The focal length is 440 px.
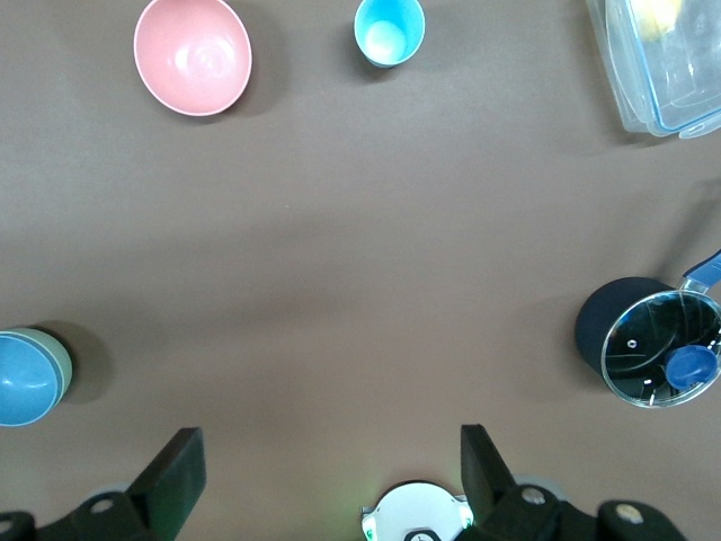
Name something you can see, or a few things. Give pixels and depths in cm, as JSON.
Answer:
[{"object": "blue bowl", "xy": [23, 379], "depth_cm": 62.4}]

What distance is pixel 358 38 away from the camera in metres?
0.502

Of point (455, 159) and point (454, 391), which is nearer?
point (455, 159)

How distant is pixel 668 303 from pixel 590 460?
1.029ft

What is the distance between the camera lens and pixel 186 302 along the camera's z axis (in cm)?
63.7

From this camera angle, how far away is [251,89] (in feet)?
1.837

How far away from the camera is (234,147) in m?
0.579

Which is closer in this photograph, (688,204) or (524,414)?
(688,204)

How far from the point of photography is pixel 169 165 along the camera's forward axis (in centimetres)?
58.4

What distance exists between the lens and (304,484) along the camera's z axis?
0.724 meters

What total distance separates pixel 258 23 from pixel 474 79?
0.925ft

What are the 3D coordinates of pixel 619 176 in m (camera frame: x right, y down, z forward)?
(0.351, -0.132, 0.593)

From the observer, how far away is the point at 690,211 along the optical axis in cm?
60.7

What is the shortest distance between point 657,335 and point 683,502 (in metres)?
0.386

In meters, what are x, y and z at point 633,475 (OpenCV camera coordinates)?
(0.455, 0.341, 0.726)

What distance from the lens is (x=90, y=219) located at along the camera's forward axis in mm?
603

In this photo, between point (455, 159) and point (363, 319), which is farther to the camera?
point (363, 319)

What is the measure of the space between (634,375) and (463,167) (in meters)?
0.369
